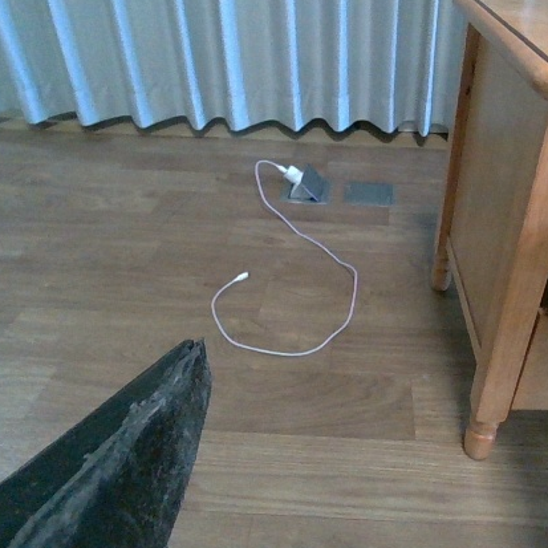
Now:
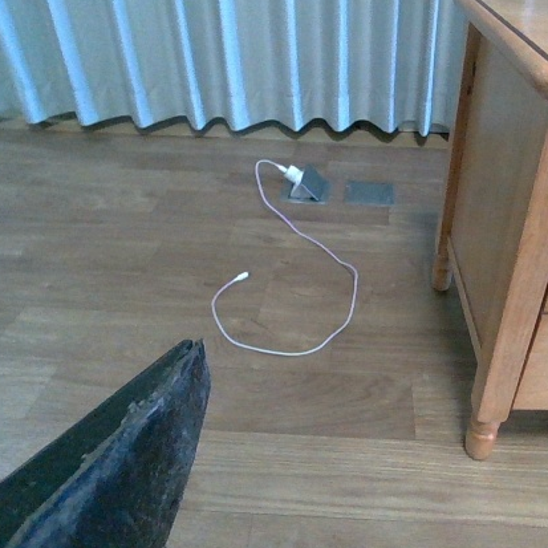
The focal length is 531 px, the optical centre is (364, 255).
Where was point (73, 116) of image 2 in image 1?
[73, 116]
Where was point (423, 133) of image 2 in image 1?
[423, 133]
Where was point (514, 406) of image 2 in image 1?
[513, 406]
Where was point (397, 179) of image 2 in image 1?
[397, 180]
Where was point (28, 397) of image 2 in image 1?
[28, 397]
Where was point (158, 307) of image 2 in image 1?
[158, 307]
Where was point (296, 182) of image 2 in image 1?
[296, 182]
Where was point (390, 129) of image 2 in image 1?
[390, 129]
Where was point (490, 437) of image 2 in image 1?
[489, 437]
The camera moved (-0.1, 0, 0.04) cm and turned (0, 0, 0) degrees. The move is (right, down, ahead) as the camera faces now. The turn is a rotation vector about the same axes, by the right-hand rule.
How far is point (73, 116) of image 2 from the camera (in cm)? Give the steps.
Match in image 1: (73, 116)
Lens distortion: small
Corrected for the turn = (73, 116) rotated by (0, 0, 0) degrees = (73, 116)
Parallax in x = 73 - 73 = 0 px, too small to triangulate
Estimated depth: about 162.6 cm
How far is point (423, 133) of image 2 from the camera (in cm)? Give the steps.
Match in image 1: (423, 133)
Lens distortion: small
Corrected for the turn = (423, 133) rotated by (0, 0, 0) degrees = (423, 133)
Parallax in x = 423 - 423 = 0 px, too small to triangulate
Estimated depth: about 160.9 cm
